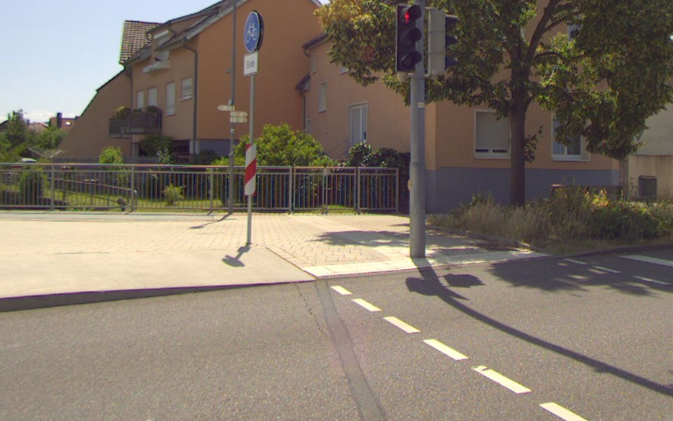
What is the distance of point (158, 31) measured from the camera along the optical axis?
33778 mm

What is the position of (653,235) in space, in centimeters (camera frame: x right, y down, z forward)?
(565, 42, 1134)

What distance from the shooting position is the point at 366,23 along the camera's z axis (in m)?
12.0

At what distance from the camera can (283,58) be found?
3056 cm

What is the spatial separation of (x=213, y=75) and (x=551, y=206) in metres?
21.3

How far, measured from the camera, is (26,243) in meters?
9.20

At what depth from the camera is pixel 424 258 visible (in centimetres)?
873

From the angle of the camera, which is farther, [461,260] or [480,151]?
[480,151]

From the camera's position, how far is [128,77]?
38.1 meters

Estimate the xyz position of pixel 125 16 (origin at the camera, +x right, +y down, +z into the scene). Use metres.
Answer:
(-13.66, -12.13, 41.67)

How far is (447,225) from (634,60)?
474 centimetres

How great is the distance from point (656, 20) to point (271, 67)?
21.6 m

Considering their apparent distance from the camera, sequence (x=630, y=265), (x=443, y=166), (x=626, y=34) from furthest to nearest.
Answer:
(x=443, y=166) > (x=626, y=34) > (x=630, y=265)

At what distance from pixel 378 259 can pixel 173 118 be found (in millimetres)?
25671

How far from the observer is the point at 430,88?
13608 millimetres

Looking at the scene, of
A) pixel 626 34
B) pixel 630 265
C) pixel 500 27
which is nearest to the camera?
pixel 630 265

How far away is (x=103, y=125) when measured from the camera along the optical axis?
46.4 m

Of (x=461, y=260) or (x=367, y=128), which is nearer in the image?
(x=461, y=260)

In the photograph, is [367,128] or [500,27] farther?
[367,128]

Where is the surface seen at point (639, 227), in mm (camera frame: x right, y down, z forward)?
(5519, 298, 11580)

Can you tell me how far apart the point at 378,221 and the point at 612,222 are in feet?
15.5

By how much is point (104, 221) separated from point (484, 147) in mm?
11559

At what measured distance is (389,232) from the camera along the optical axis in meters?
11.5
